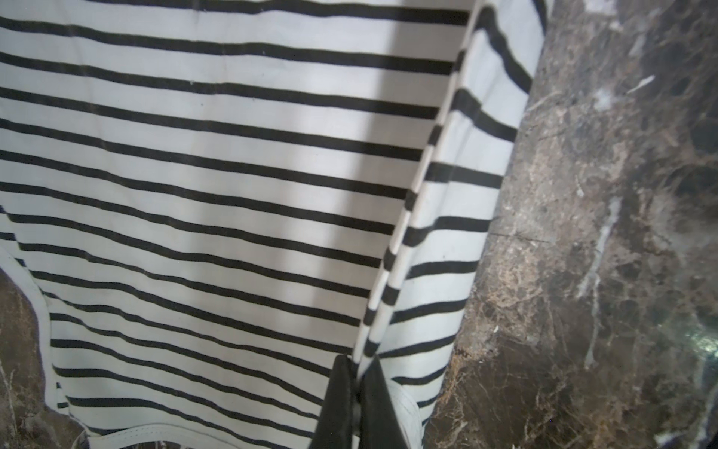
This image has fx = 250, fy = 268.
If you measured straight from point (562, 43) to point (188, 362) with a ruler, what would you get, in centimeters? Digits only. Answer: 25.9
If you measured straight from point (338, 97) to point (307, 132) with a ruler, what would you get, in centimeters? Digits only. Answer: 2.1
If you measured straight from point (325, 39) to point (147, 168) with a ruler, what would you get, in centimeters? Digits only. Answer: 11.9
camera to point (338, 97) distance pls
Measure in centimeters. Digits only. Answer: 11.1
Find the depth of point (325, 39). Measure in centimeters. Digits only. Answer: 10.6
